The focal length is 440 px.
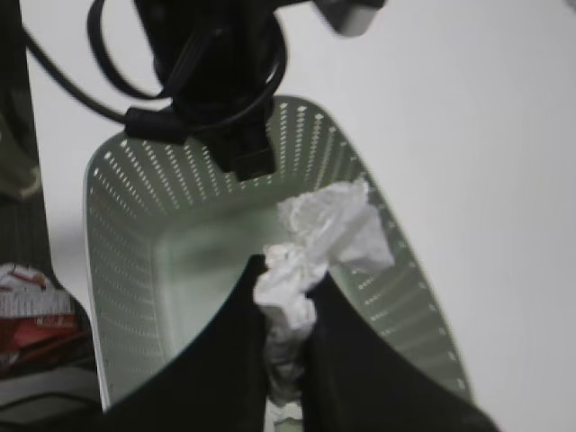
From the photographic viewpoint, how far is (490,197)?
0.36 m

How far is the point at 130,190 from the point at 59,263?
0.11 m

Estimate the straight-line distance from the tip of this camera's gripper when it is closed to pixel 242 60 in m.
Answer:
0.12

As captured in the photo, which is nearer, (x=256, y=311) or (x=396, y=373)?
(x=396, y=373)

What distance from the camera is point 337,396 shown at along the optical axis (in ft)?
0.20

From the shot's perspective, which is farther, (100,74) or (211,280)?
(100,74)

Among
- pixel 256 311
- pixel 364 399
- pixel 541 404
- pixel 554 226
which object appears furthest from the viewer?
pixel 554 226

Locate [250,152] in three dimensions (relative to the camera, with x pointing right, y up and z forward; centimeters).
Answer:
(-2.1, 2.5, 23.4)

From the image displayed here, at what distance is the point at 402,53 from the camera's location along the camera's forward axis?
429 millimetres

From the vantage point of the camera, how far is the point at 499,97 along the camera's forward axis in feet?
1.32

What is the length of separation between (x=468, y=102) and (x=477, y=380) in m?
0.23

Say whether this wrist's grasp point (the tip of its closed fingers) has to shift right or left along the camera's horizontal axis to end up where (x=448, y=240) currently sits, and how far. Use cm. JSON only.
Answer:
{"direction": "right", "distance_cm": 12.5}

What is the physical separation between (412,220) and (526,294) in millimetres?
95

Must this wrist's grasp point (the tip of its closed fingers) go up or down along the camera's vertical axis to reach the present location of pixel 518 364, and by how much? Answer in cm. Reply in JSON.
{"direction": "down", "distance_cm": 8.8}

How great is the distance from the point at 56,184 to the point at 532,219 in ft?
1.30

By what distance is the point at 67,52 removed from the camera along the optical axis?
453mm

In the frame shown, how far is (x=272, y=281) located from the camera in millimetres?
99

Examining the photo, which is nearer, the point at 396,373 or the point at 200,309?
the point at 396,373

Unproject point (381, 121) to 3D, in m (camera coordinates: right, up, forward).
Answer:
(0.082, 0.070, 0.398)

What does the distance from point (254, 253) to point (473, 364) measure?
17.6 centimetres

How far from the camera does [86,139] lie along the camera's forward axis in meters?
0.41

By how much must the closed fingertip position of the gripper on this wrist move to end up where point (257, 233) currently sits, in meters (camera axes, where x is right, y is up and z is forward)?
(-0.025, -0.002, 0.232)

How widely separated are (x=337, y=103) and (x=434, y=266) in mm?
171

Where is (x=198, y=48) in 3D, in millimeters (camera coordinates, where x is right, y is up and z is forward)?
(-38, 62, 183)

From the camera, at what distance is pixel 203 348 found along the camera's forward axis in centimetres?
7.7

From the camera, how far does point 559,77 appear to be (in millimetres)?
408

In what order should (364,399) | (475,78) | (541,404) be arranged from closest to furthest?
(364,399)
(541,404)
(475,78)
